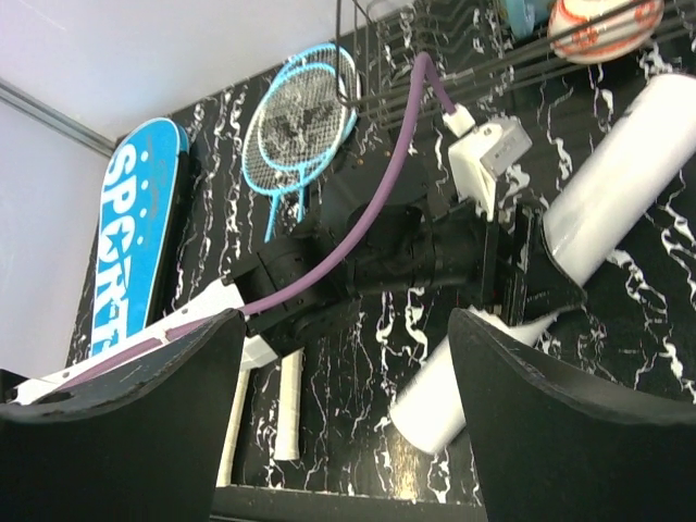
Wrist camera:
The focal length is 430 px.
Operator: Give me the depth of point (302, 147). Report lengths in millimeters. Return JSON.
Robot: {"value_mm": 679}
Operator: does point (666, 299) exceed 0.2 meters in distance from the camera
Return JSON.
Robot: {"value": true}
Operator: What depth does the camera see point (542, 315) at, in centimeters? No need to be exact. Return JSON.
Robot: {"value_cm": 35}
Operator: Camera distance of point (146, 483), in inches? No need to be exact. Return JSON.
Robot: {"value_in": 3}
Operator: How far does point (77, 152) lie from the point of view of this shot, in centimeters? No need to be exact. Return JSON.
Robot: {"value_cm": 93}
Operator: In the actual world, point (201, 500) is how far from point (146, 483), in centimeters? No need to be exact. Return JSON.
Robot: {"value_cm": 3}
